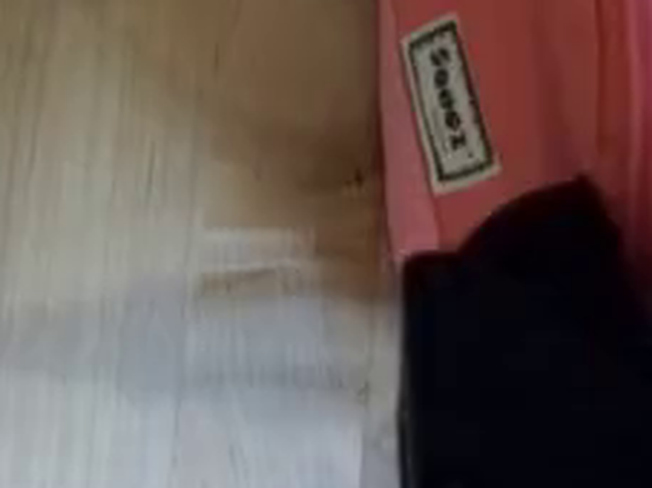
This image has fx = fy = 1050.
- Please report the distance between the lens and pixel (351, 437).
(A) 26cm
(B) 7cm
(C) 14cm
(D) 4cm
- A
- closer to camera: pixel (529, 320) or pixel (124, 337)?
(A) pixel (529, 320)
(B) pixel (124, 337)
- A
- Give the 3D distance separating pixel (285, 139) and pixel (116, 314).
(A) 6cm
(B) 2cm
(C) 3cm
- A
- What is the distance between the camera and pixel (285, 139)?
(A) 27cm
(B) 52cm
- A
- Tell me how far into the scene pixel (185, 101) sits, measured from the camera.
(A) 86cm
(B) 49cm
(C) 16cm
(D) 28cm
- D
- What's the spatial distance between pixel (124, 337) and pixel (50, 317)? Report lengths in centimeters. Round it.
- 2cm
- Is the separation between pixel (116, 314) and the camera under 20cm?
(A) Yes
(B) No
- B
